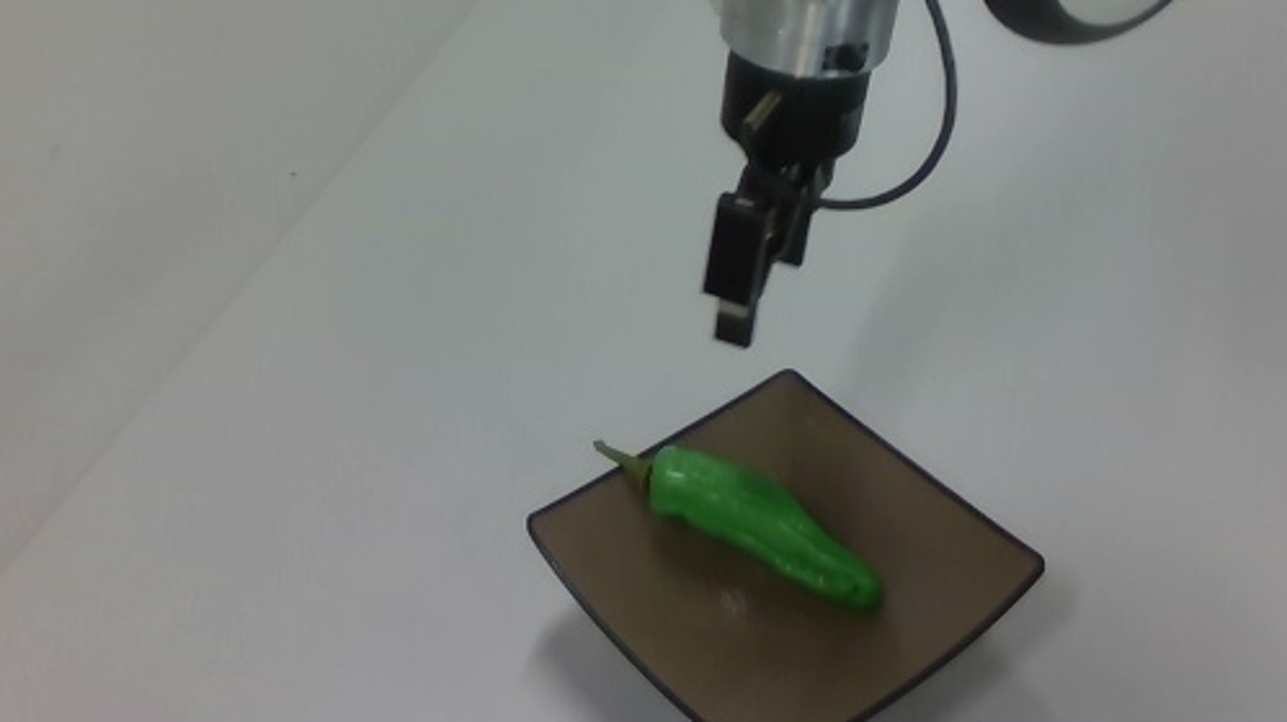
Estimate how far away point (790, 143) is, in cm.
80.1
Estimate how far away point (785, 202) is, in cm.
83.4
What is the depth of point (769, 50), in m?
0.772
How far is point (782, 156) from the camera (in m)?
0.806
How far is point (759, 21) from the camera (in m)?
0.769
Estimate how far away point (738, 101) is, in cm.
80.7
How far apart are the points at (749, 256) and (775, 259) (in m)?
0.034
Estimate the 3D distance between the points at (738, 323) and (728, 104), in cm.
11.9
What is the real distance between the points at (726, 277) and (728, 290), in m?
0.015
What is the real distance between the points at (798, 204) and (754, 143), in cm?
4.7
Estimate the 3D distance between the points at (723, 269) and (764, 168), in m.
0.062
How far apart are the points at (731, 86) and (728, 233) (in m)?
0.077
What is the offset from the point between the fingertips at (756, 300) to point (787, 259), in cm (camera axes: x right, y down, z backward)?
2.2, -2.3, -3.1
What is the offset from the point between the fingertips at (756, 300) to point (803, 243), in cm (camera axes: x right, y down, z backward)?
3.0, -3.2, -2.0
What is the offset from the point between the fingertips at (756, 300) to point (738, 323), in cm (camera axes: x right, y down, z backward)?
-1.6, 0.9, 5.9
